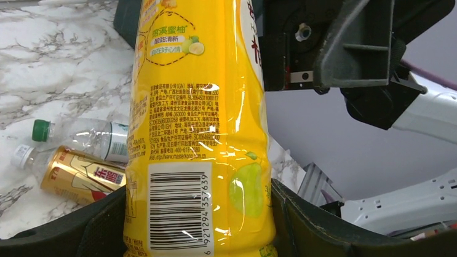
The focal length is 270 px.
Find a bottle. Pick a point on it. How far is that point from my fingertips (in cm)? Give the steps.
Where the fingertips would meet: at (203, 184), depth ≈ 14.9 cm
Bottle: at (199, 154), depth ≈ 9.0 cm
Forward = object depth − fingertip depth = 9.0 − 14.9 = -5.9 cm
Right of the fingertips ≈ 0.2 cm
Down from the fingertips ≈ -1.7 cm
Total distance = √(forward² + right² + down²) = √((-5.9)² + 0.2² + (-1.7)²) = 6.1 cm
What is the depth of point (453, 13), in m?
0.520
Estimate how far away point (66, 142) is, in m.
0.423
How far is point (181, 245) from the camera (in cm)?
8.4
